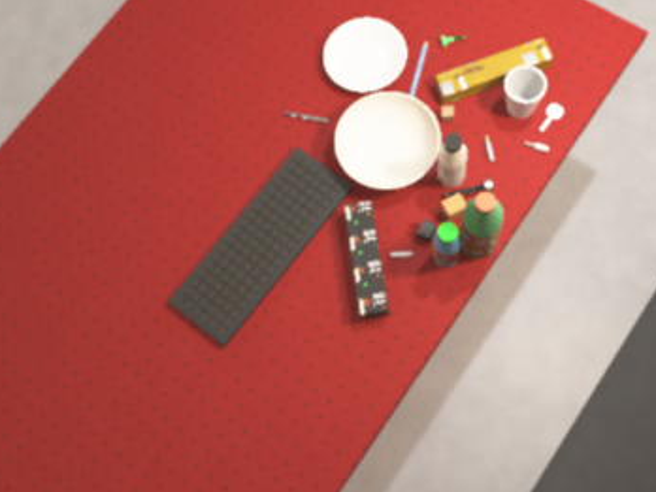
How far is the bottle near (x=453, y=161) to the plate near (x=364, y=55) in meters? 0.33
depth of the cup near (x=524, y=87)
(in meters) 1.43
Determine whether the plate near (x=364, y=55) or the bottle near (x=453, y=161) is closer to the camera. bottle
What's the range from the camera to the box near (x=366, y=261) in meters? 1.36
